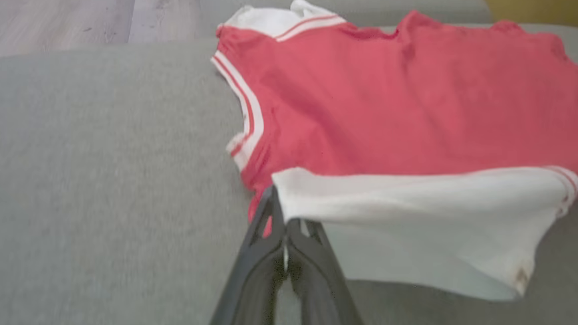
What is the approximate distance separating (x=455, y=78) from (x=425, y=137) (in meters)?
0.105

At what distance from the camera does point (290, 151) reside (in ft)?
0.728

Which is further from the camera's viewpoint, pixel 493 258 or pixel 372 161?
pixel 372 161

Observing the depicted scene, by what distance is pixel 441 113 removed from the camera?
268mm

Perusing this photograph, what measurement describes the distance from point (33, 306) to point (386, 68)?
312mm

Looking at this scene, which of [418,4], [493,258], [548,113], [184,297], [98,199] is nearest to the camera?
[493,258]

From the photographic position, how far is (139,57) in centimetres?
32.4

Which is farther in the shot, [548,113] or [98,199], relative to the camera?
[548,113]

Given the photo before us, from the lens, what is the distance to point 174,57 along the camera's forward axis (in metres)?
0.326

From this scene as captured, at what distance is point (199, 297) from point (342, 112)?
0.166 metres

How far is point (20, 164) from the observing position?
209 mm

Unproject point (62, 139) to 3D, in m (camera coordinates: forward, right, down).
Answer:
(0.227, -0.162, -0.016)

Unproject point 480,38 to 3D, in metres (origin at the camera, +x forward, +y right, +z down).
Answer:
(0.384, 0.226, -0.146)

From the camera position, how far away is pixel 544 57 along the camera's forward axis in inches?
14.09

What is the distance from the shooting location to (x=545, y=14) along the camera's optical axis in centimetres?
64.6

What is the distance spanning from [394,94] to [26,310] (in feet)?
0.936

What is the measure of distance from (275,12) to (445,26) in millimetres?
210

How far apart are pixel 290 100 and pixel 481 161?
14.6 centimetres

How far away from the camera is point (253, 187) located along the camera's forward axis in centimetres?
20.5

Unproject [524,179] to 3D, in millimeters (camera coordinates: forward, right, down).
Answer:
(132, 96, 7)

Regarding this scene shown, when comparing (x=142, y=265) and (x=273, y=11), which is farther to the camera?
(x=273, y=11)

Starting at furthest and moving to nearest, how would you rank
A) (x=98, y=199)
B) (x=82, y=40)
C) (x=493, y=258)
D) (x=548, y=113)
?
(x=82, y=40)
(x=548, y=113)
(x=98, y=199)
(x=493, y=258)

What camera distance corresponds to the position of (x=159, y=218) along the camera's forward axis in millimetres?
188
